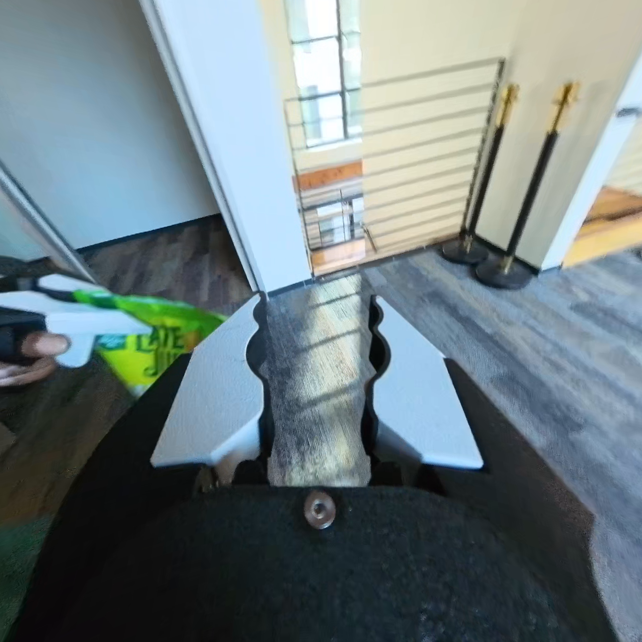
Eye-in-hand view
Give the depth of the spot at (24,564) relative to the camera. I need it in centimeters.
approximately 101.1cm
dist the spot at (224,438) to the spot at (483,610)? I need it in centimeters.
approximately 5.5cm
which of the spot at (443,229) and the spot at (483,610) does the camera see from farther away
the spot at (443,229)
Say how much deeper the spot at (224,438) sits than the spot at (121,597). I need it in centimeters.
approximately 2.6cm
